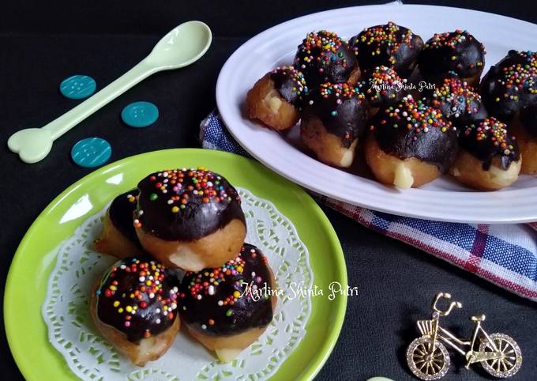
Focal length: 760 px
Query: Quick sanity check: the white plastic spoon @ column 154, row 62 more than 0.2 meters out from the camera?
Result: Yes.
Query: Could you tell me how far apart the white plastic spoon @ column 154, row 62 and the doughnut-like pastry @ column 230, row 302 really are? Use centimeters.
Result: It comes to 20.5 centimeters.
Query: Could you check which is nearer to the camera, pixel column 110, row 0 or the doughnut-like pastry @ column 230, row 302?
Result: The doughnut-like pastry @ column 230, row 302 is closer to the camera.
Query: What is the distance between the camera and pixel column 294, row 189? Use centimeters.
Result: I'd say 38.7 centimeters.
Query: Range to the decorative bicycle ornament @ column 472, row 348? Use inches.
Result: About 13.5 inches.
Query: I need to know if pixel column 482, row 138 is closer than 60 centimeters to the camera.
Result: Yes.
